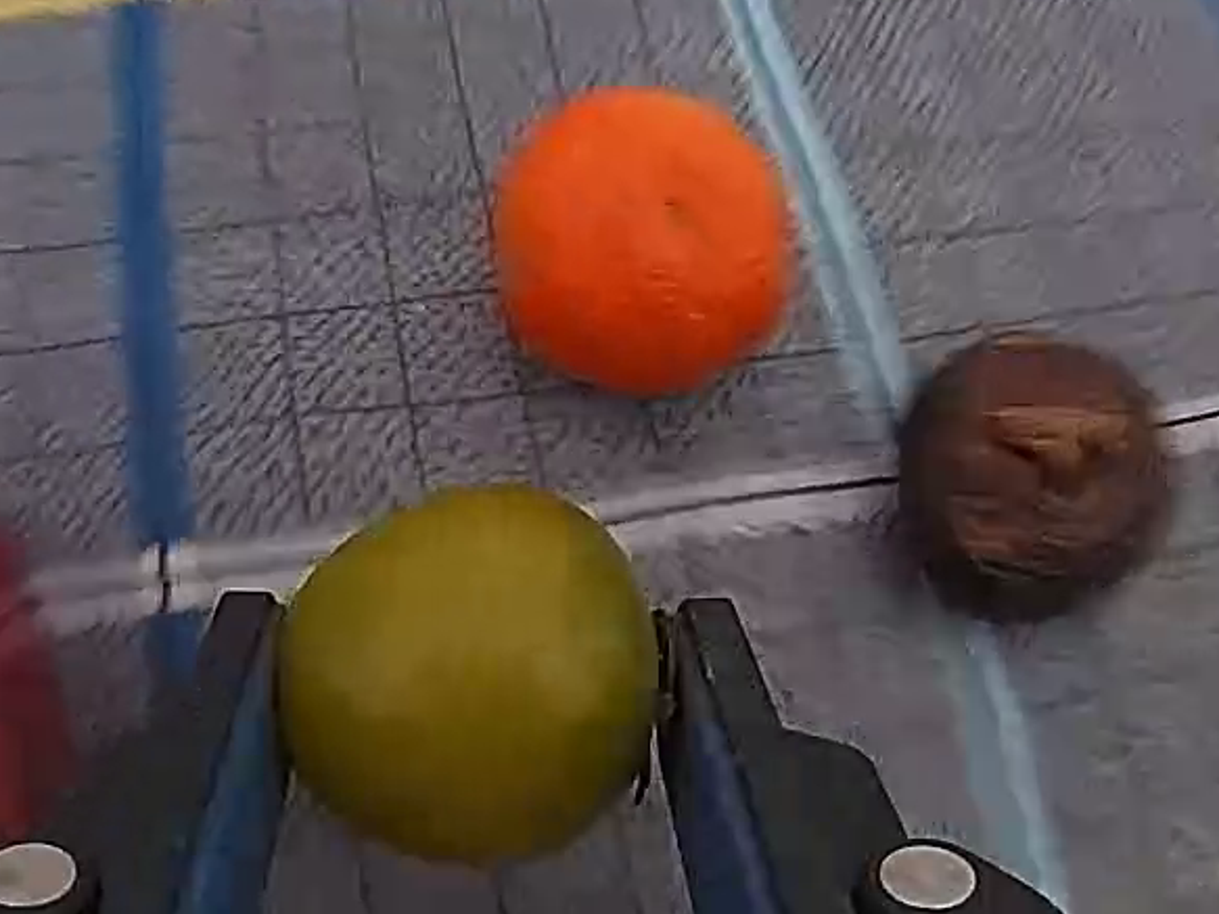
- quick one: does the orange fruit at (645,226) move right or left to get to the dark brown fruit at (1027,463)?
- right
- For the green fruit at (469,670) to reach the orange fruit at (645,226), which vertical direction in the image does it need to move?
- up
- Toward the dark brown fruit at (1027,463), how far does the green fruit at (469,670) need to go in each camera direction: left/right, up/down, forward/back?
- right 2.7 inches, up 0.4 inches, forward 1.8 inches
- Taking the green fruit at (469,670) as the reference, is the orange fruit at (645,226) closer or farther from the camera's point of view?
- farther
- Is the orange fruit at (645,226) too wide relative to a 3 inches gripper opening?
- no
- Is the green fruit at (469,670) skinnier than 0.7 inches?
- no
